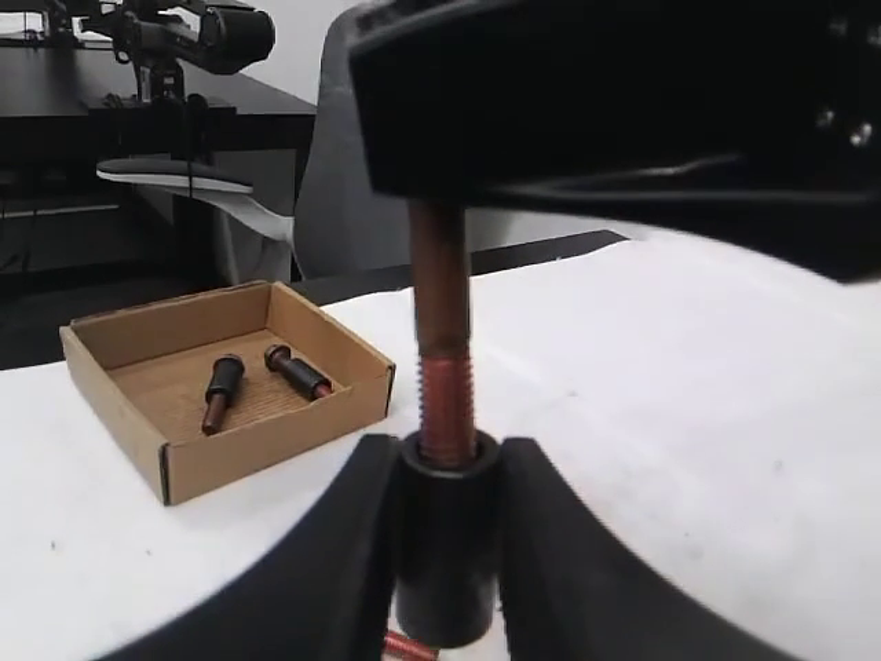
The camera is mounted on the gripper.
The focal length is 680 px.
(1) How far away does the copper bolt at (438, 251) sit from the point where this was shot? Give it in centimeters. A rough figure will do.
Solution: 10
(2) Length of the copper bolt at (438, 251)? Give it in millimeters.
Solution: 41
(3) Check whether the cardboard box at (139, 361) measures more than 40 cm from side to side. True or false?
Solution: false
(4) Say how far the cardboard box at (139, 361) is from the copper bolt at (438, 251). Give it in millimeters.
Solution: 435
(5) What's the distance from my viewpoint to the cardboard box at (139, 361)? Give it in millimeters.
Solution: 474
